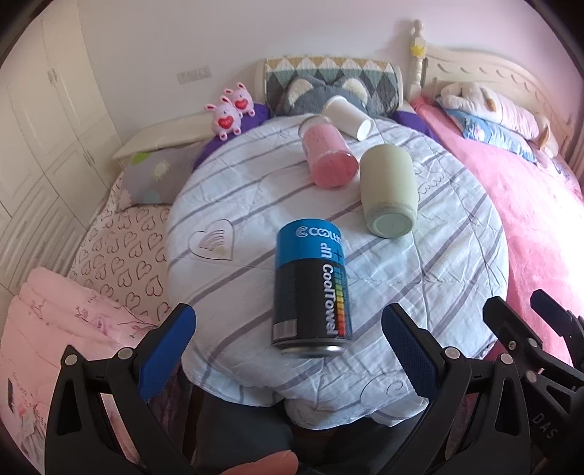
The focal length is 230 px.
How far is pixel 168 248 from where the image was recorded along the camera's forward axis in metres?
0.282

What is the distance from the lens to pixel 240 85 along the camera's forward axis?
0.793 meters

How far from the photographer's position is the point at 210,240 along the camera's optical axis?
271 mm

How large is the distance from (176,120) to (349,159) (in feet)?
5.032

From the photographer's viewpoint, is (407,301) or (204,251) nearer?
(407,301)

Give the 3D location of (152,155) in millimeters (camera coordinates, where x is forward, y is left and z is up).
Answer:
(1021, 743, 471)

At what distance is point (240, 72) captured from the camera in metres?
1.038

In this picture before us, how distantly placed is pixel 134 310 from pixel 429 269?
88.7cm

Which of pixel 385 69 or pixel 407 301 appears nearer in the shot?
pixel 407 301

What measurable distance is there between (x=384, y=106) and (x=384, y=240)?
0.950 m

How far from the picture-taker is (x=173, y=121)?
1.296 meters

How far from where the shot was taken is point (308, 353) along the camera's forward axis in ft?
0.473

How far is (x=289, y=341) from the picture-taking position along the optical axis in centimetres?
14.3

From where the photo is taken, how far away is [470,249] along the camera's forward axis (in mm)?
220

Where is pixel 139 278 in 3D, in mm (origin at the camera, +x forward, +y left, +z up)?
(754, 590, -150)

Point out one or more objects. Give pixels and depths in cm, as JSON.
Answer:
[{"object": "can", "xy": [312, 288], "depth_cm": 16.0}, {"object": "green cup", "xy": [389, 189], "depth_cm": 22.2}, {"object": "pink cup", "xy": [328, 155], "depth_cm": 27.0}]

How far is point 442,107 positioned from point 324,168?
3.681 ft

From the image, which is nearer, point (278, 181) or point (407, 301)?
point (407, 301)
